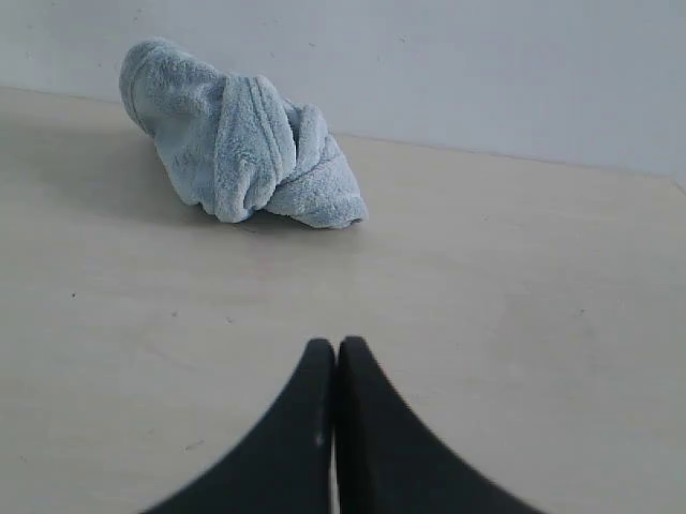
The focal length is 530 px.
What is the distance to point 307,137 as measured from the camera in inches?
18.42

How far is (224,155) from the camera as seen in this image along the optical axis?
43.5 centimetres

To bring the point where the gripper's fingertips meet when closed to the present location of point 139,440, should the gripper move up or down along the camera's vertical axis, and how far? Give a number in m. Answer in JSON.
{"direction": "down", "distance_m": 0.082}

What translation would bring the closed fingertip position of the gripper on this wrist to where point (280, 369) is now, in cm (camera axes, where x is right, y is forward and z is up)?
(-3.9, 22.4, -5.6)

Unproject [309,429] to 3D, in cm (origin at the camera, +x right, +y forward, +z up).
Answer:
(-0.5, 7.9, -2.9)

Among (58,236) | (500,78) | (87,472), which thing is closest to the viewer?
(87,472)

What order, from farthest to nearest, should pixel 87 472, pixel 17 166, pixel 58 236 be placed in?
pixel 17 166
pixel 58 236
pixel 87 472

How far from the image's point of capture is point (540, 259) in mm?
487

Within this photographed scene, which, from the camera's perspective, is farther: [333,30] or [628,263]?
[333,30]

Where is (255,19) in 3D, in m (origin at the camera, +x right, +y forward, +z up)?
(-0.096, 0.598, 0.242)

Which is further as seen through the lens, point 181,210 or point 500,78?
point 500,78

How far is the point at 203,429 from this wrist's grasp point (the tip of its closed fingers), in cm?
21.5

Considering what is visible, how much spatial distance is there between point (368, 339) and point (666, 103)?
0.483 metres

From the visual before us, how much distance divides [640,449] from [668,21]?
457 mm

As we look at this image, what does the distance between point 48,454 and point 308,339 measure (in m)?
0.163

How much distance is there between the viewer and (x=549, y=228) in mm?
537

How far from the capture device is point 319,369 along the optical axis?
98 millimetres

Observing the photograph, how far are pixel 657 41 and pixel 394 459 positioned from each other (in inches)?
25.58

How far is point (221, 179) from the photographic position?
17.36 inches

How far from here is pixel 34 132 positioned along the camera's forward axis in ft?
1.889

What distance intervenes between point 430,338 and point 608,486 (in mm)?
137

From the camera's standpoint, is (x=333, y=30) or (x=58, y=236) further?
(x=333, y=30)

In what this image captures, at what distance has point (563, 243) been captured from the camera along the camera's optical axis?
0.514m

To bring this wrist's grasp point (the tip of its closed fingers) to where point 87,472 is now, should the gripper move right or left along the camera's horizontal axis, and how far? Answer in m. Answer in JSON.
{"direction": "left", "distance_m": 0.131}

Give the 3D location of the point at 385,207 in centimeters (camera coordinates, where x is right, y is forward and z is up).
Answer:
(4.5, 53.2, 2.8)

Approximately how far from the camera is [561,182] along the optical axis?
62.6cm

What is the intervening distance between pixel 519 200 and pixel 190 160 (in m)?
0.346
